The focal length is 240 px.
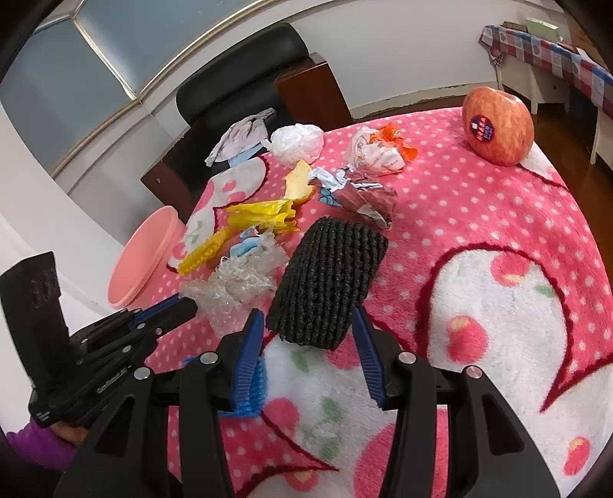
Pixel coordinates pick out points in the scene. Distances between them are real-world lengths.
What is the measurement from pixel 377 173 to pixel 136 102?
70.62 inches

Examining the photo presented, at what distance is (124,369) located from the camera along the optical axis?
0.302 ft

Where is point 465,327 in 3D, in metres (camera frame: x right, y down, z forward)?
(0.099, 0.047, 0.119)

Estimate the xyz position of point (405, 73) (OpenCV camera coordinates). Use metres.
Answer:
(0.613, -1.116, 1.065)

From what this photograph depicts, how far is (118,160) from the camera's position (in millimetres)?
1004

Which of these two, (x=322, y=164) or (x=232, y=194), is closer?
(x=322, y=164)

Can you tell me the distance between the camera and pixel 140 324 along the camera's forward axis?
137mm

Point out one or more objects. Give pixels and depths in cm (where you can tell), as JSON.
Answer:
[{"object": "white plastic bag", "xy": [297, 143], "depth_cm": 26.2}, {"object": "pink bin", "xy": [141, 256], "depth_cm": 44.2}, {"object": "black foam net", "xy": [326, 287]}, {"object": "apple", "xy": [498, 126]}]

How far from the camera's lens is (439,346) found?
12.2cm

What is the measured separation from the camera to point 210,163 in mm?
908

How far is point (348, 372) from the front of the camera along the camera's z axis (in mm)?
139

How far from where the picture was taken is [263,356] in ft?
0.57

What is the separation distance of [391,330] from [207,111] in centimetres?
142.3

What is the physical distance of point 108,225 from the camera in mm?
939

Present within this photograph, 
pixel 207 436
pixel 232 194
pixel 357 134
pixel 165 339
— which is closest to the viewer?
pixel 207 436

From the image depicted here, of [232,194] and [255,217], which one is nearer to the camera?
[255,217]

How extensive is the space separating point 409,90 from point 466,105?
1447 mm

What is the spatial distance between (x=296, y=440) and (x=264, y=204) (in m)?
0.21
